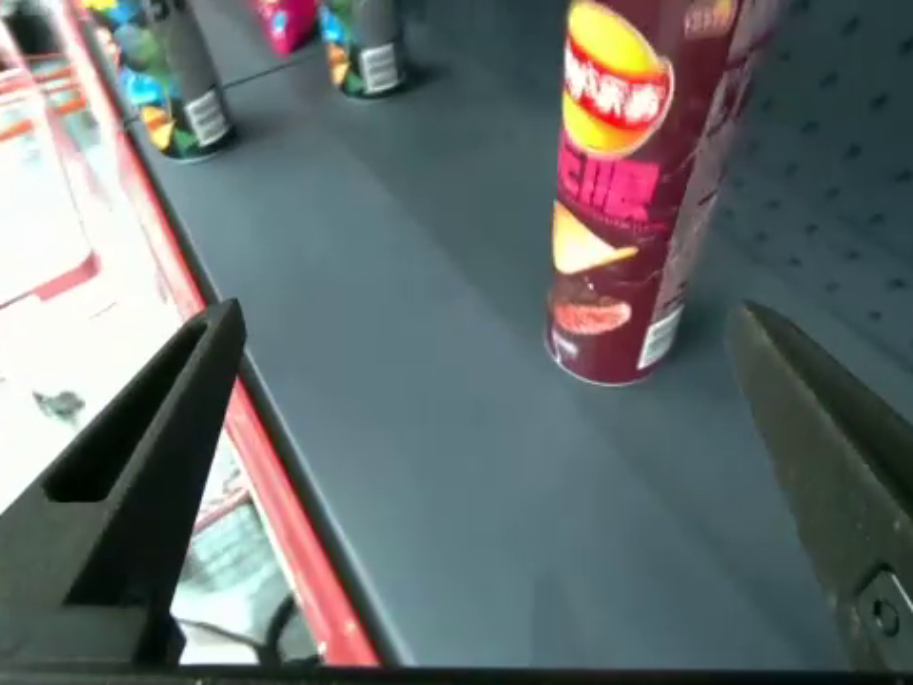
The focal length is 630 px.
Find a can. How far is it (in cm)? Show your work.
Pixel: (369, 48)
Endpoints: (328, 49), (402, 49)
Size in pixels = 402 - 328 = 74 px
True size ~ 5.7 cm
Depth = focal length * true size / size in pixels = 630 * 5.7 / 74 = 48.5 cm
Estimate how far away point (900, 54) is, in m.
0.26
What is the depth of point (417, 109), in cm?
49.6
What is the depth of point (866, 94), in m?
0.28
